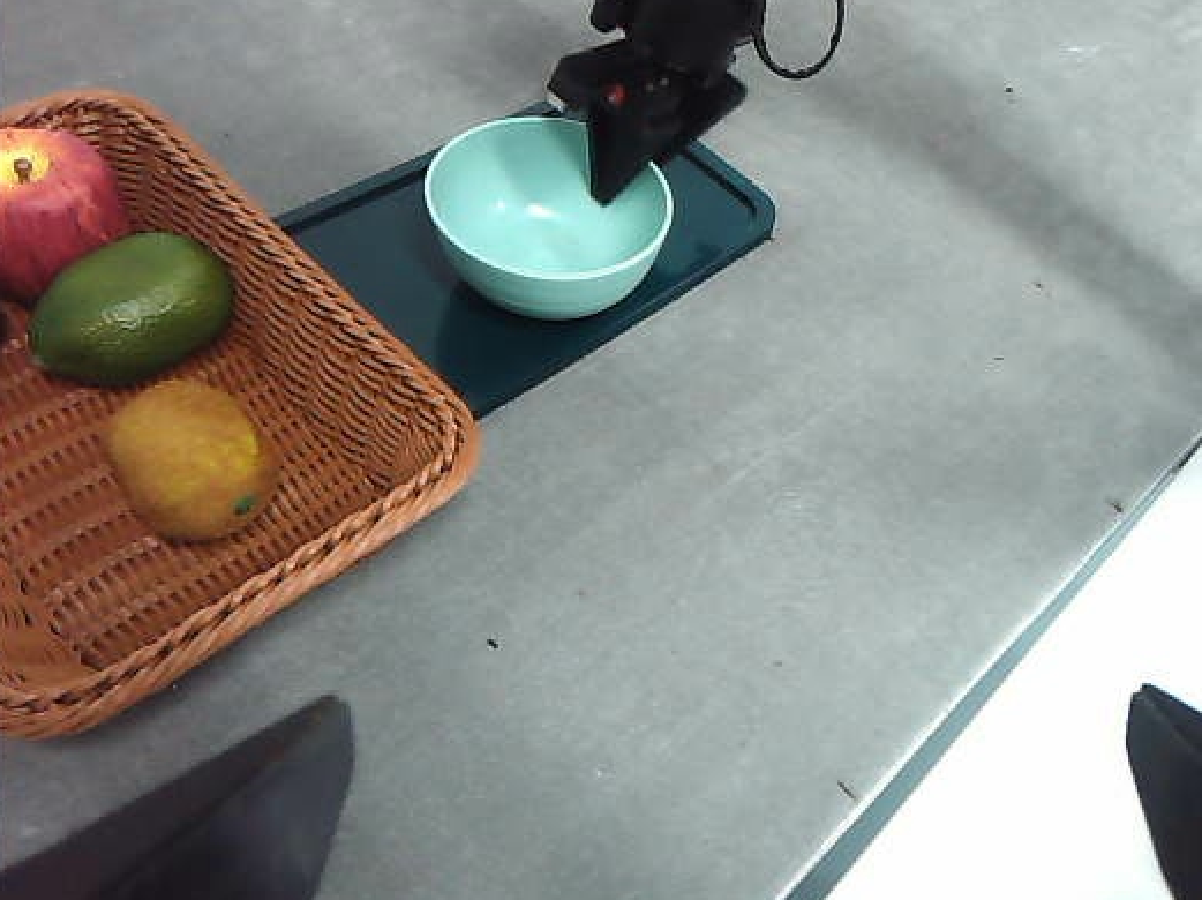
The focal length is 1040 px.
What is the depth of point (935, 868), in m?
0.421
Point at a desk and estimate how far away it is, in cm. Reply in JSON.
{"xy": [750, 513], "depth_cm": 50.1}
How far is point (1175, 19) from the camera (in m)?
0.860
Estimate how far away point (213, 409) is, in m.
0.415
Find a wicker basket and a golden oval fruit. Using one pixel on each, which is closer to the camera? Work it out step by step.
Wicker basket: at (333, 377), depth ≈ 45.4 cm
Golden oval fruit: at (192, 458), depth ≈ 39.9 cm
Depths: 39.9 < 45.4
Closer: golden oval fruit
